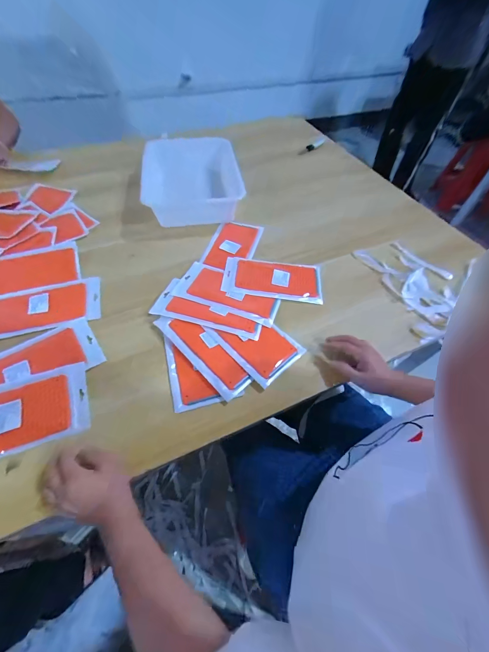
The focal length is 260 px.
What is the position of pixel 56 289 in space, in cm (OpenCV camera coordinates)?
(-42.8, -8.3, 59.9)

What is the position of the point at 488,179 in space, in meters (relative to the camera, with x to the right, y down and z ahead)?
(1.154, -0.694, 1.244)

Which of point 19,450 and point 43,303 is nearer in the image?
point 19,450

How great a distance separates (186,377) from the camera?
0.494 m

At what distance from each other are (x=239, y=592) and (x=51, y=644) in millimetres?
546

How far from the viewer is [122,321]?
1.879ft

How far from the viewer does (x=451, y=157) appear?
1.843 meters

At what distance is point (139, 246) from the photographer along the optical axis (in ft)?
2.325

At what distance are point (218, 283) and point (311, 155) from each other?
708 mm

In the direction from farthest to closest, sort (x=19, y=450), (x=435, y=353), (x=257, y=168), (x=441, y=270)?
(x=257, y=168) > (x=441, y=270) > (x=435, y=353) > (x=19, y=450)

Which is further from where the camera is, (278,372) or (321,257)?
(321,257)

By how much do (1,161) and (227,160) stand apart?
2.331 ft

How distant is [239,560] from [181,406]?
746 millimetres

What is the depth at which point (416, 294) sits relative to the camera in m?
0.592

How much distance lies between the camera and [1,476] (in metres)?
0.403

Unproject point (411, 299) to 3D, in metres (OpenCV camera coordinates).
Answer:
(0.375, -0.059, 0.590)

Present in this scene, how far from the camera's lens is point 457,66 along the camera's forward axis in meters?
1.464

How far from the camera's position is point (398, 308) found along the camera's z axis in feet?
1.944

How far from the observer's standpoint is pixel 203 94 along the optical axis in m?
2.023

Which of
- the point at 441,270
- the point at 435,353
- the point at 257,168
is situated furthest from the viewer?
the point at 257,168

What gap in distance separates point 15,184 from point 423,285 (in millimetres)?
1242

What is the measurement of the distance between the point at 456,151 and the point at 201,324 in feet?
7.754
